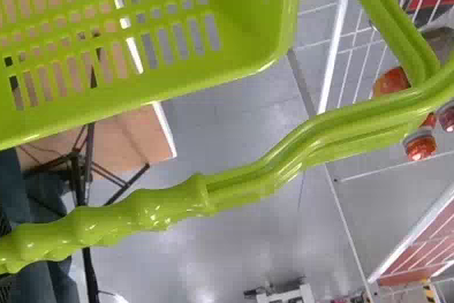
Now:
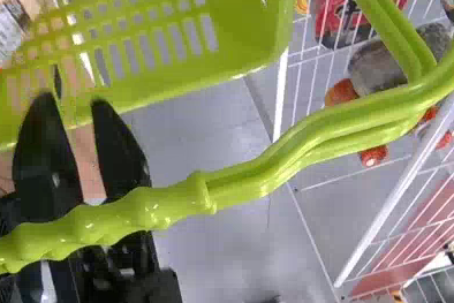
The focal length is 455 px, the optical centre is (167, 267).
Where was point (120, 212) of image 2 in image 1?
moved
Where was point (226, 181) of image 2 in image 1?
moved
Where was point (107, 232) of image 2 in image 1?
moved
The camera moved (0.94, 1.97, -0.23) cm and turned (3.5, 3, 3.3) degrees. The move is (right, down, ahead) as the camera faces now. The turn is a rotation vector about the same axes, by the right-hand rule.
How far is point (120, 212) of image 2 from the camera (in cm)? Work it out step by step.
In image 1: it moved, so can't triangulate
Estimated depth ≈ 15.2 cm
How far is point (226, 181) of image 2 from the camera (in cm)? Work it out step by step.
In image 1: it moved, so can't triangulate
Estimated depth ≈ 15.3 cm
